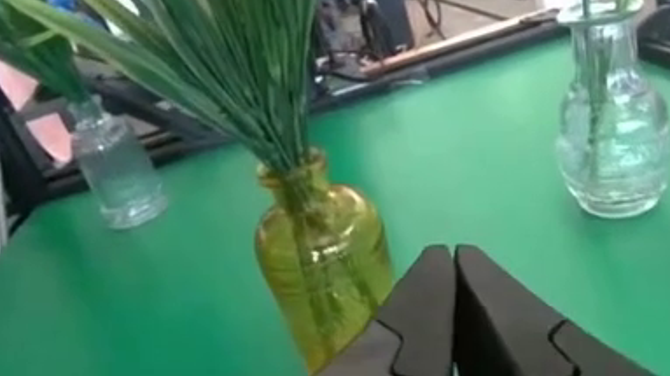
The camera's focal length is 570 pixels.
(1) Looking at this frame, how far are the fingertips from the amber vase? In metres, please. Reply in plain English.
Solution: From the fingertips, the distance to the amber vase comes to 0.165 m.
